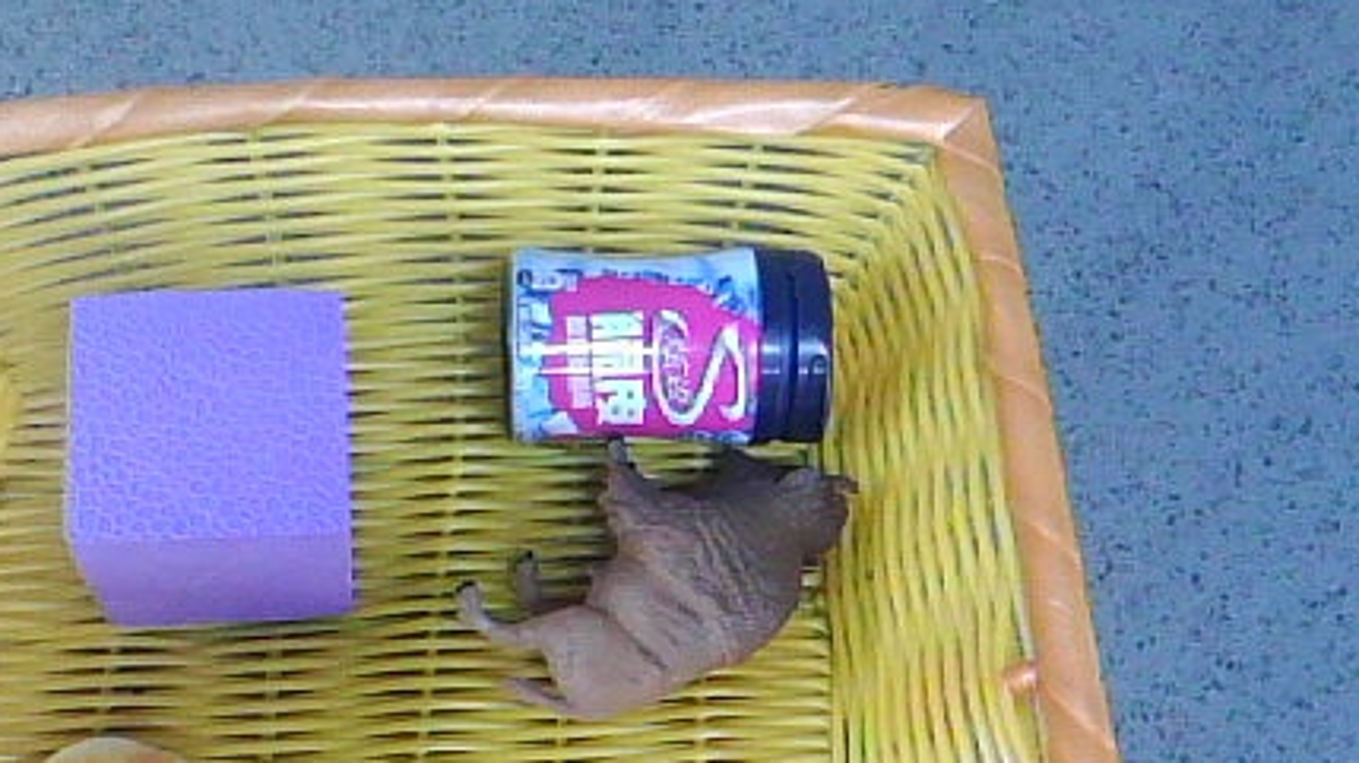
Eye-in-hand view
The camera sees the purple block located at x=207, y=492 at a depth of 33.7 centimetres.
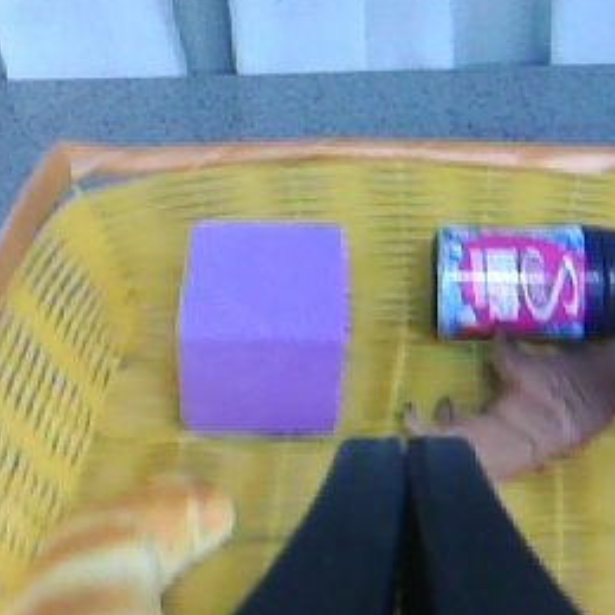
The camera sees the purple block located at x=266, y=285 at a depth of 43.4 centimetres.
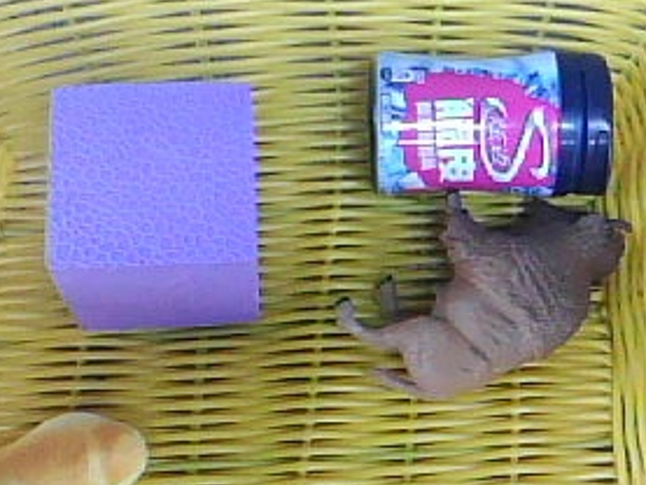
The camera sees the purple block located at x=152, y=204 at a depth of 33.9 centimetres.
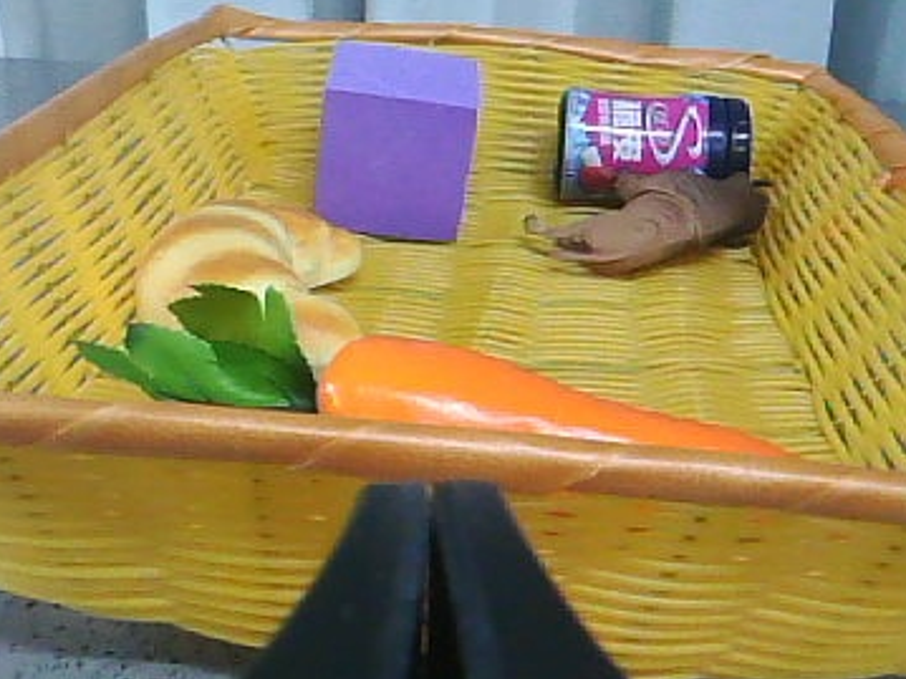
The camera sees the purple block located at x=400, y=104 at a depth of 46.4 centimetres.
